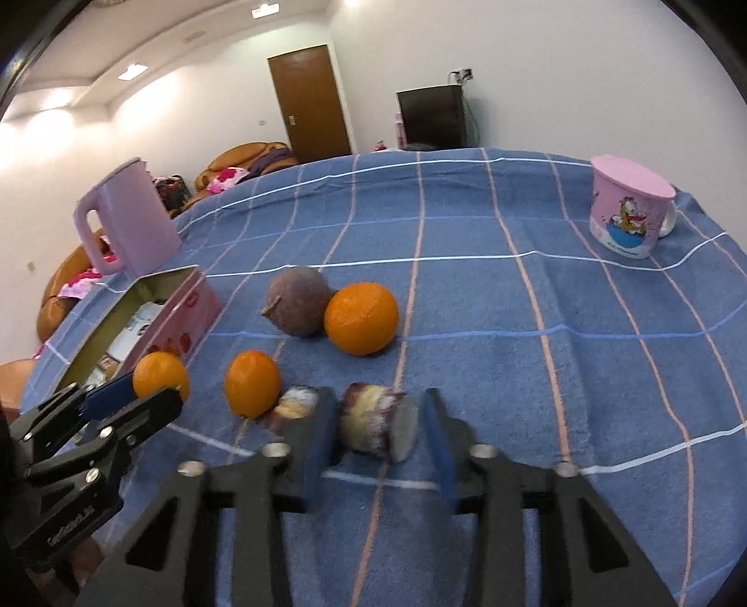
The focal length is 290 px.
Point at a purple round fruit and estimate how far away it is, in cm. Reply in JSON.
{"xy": [299, 296], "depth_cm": 17.2}
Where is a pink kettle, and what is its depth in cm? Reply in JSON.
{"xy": [144, 239], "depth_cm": 37.2}
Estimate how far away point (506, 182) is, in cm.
29.3
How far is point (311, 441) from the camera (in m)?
0.08
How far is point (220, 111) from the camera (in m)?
2.76
